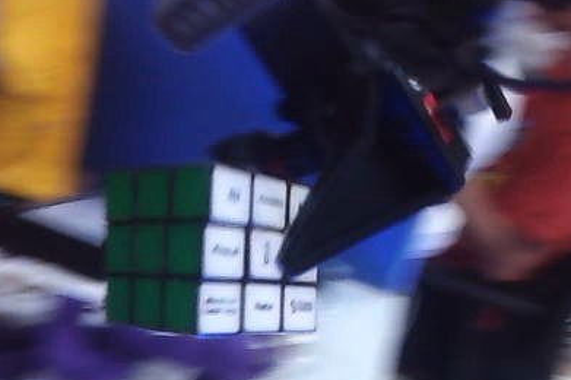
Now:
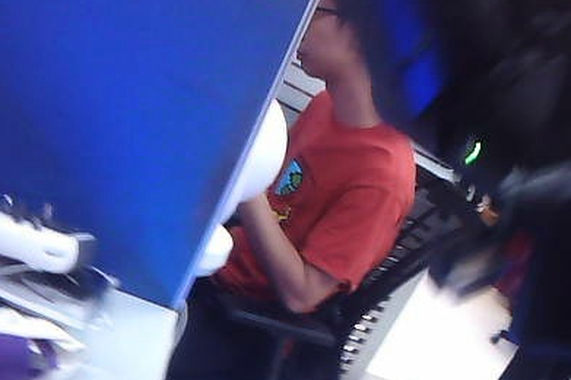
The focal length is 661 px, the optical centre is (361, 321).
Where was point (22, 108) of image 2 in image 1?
[234, 113]
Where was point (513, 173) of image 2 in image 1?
moved
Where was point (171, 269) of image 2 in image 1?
[382, 256]
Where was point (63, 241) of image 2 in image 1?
hidden
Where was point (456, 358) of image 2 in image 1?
out of view
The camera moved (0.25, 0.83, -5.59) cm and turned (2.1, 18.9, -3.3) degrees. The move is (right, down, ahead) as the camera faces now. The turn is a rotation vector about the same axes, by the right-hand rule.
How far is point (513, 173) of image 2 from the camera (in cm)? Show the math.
Same point in image 1: it moved, so can't triangulate
Estimated depth: about 24.7 cm
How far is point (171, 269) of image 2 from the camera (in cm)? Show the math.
Same point in image 1: (382, 256)
Lens distortion: small
Without the rotation = (382, 256) rotated by (-2.1, -18.9, 3.3) degrees = (162, 273)
Disparity in x = 162 - 171 = -9 px, too small to triangulate
Estimated depth: about 88.2 cm
